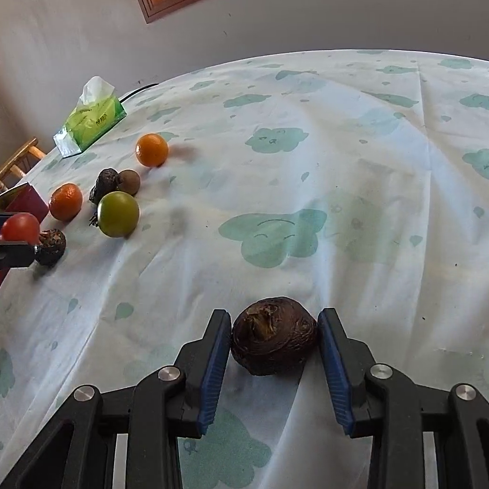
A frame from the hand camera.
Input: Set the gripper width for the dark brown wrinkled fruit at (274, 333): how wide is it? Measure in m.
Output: About 0.03 metres, judging by the image.
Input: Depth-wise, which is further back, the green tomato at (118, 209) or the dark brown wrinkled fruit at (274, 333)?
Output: The green tomato is farther.
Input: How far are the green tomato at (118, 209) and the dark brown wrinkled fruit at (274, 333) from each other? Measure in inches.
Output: About 6 inches apart.
